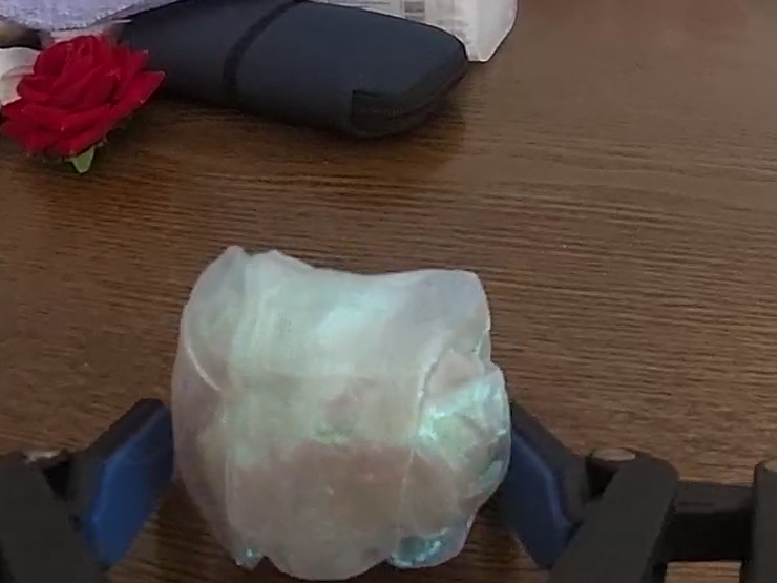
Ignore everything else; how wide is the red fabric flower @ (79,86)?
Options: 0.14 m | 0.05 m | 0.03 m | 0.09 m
0.05 m
